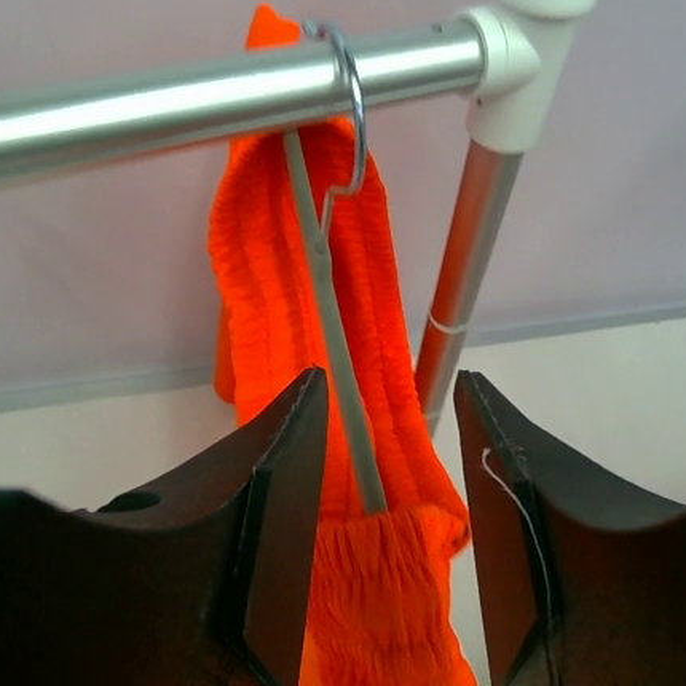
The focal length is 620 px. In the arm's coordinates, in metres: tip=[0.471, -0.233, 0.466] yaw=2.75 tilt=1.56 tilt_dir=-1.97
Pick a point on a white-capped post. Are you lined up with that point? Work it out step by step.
White-capped post: at (474, 240)
Spot straight below the gripper: (369, 484)
Offset right in the image ≈ 0.037 m
Offset up in the image ≈ 0.102 m
Image right, in the arm's axes = (cos(yaw), sin(yaw)) = (cos(2.75), sin(2.75)) = (-0.924, 0.382)
Image up, in the arm's axes = (-sin(yaw), cos(yaw)) = (-0.382, -0.924)
Move = offset right * image right + offset up * image up = 0.037 * (-0.924, 0.382) + 0.102 * (-0.382, -0.924) = (-0.073, -0.080) m
Goal = tip + move = (0.471, -0.233) + (-0.073, -0.080) = (0.398, -0.313) m
Length of the move = sqrt((-0.073)^2 + (-0.080)^2) = 0.108 m
Lined up (within 0.02 m)? 0.108 >= 0.02, so no
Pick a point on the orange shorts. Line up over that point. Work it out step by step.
Orange shorts: at (267, 272)
Spot straight below the gripper: (369, 484)
Offset right in the image ≈ -0.047 m
Offset up in the image ≈ 0.106 m
Image right, in the arm's axes = (cos(yaw), sin(yaw)) = (cos(2.75), sin(2.75)) = (-0.924, 0.382)
Image up, in the arm's axes = (-sin(yaw), cos(yaw)) = (-0.382, -0.924)
Move = offset right * image right + offset up * image up = -0.047 * (-0.924, 0.382) + 0.106 * (-0.382, -0.924) = (0.003, -0.116) m
Goal = tip + move = (0.471, -0.233) + (0.003, -0.116) = (0.474, -0.349) m
Length of the move = sqrt(0.003^2 + (-0.116)^2) = 0.116 m
Lined up already (within 0.02 m)? 0.116 >= 0.02, so no
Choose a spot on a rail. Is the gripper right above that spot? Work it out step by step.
Rail: at (131, 96)
Spot straight below the gripper: (369, 484)
Offset right in the image ≈ -0.067 m
Offset up in the image ≈ 0.045 m
Image right, in the arm's axes = (cos(yaw), sin(yaw)) = (cos(2.75), sin(2.75)) = (-0.924, 0.382)
Image up, in the arm's axes = (-sin(yaw), cos(yaw)) = (-0.382, -0.924)
Move = offset right * image right + offset up * image up = -0.067 * (-0.924, 0.382) + 0.045 * (-0.382, -0.924) = (0.045, -0.067) m
Goal = tip + move = (0.471, -0.233) + (0.045, -0.067) = (0.516, -0.300) m
Length of the move = sqrt(0.045^2 + (-0.067)^2) = 0.081 m
Lined up (within 0.02 m)? 0.081 >= 0.02, so no
